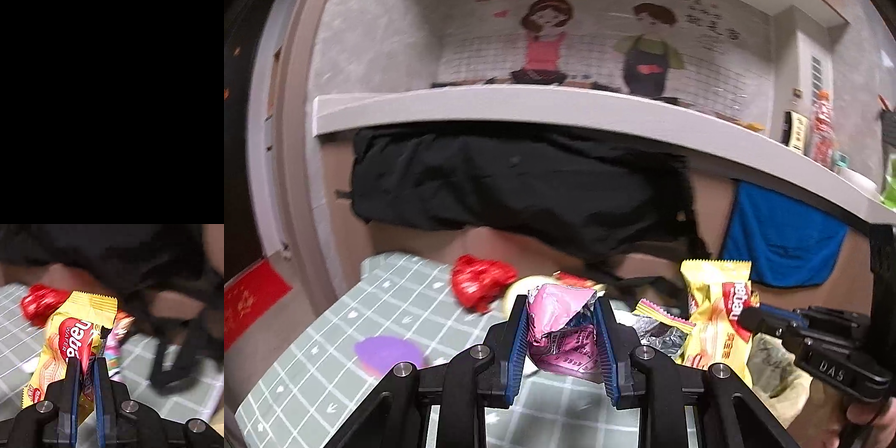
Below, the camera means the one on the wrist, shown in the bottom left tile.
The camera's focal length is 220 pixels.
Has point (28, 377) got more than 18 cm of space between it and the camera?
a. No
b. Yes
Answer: b
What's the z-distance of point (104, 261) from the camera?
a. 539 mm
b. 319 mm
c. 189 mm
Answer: b
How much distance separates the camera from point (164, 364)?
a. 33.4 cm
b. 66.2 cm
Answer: a
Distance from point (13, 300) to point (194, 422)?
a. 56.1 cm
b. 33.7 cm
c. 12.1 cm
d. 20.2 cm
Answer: a
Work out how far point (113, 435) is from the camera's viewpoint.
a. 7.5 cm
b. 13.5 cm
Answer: a
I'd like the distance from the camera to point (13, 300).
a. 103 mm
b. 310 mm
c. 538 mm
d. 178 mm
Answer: c
